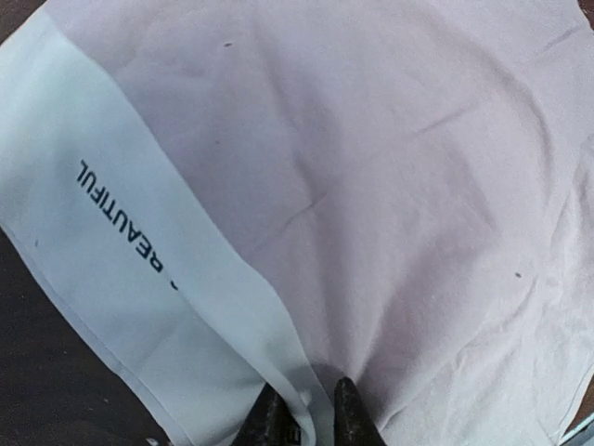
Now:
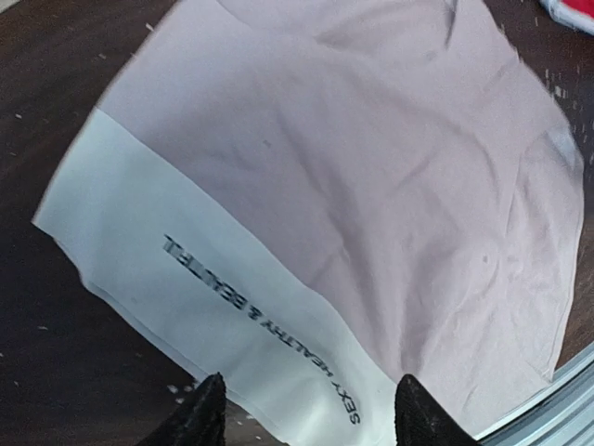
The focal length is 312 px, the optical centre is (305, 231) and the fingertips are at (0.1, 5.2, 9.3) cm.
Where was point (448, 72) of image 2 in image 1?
[501, 7]
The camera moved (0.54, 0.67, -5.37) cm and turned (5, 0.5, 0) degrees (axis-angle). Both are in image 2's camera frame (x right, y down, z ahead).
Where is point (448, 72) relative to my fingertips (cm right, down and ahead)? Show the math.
Same point in image 1: (501, 7)
Lens distortion: too large to triangulate
Estimated depth ≈ 15.5 cm
Right of the camera ≈ 8.5 cm
Down from the camera ≈ -9.4 cm
From the fingertips = (right, down, depth) - fingertips = (8.5, -9.4, 15.5) - (0.1, 5.2, 9.3) = (8.4, -14.6, 6.2) cm
Between the fingers? no
